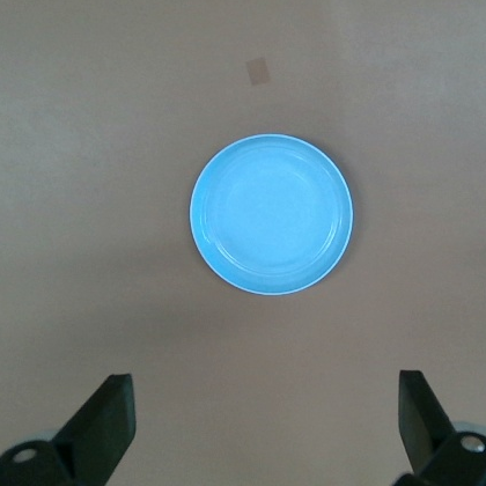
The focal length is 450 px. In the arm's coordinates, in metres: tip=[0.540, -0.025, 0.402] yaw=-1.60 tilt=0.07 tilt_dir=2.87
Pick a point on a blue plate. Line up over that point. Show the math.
Blue plate: at (272, 207)
Going straight down, the gripper lands at: (294, 213)
Offset right in the picture ≈ -0.028 m
Offset up in the picture ≈ 0.008 m
Picture right, in the arm's axes = (cos(yaw), sin(yaw)) = (cos(-1.60), sin(-1.60)) = (-0.029, -1.000)
Picture up, in the arm's axes = (-sin(yaw), cos(yaw)) = (1.000, -0.029)
Move = offset right × picture right + offset up × picture up = -0.028 × (-0.029, -1.000) + 0.008 × (1.000, -0.029) = (0.009, 0.028) m
Target = tip + move = (0.540, -0.025) + (0.009, 0.028) = (0.549, 0.003) m
Length of the move = √(0.009² + 0.028²) = 0.029 m
Lined up before moving (within 0.02 m)? 0.029 ≥ 0.02, so no
